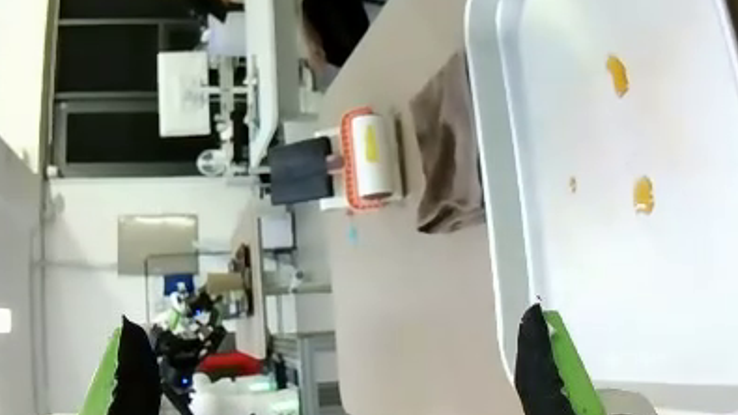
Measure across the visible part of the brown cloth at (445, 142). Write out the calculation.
Real size ≈ 17.3 cm
Opposite edges: (441, 67), (451, 231)
Size in pixels = √((451 − 441)² + (231 − 67)²) = 164 px
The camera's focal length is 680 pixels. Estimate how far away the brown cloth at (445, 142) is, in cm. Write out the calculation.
Distance = focal length × real size ÷ size in pixels = 680 × 17.3 ÷ 164 = 71.7 cm
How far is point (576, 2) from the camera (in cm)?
46.5
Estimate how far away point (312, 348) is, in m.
2.500
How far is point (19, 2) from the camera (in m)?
5.472
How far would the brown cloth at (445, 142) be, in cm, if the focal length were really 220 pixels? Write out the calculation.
Distance = focal length × real size ÷ size in pixels = 220 × 17.3 ÷ 164 = 23.2 cm
